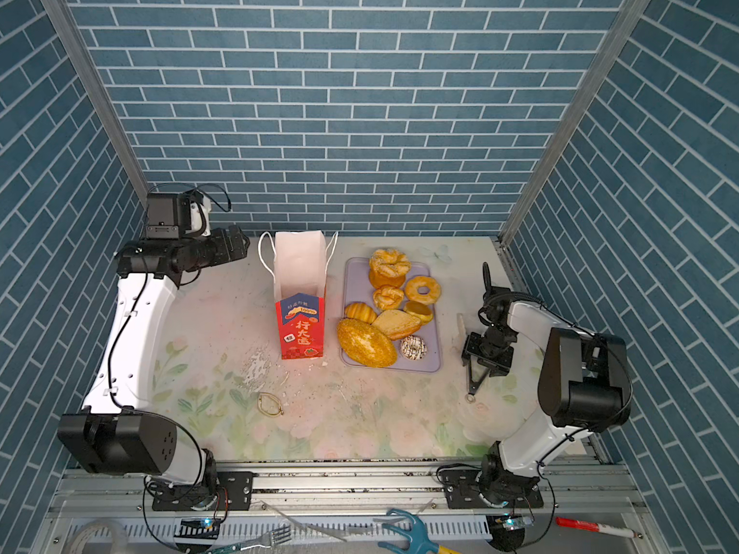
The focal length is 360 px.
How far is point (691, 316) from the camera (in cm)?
64.0
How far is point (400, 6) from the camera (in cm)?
76.1
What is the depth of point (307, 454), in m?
0.803
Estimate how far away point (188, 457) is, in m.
0.607
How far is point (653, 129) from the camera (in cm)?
71.8
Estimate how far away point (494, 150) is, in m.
1.025
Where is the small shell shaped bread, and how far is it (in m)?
(385, 297), 1.035 m
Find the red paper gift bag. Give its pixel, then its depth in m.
(300, 254), 0.944 m
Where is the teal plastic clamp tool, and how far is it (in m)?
(418, 541), 0.677 m
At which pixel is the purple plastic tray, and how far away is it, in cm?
(357, 286), 111.6 cm
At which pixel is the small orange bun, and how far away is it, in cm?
(418, 309), 100.5 cm
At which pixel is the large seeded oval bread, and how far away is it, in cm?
(360, 340), 91.1 cm
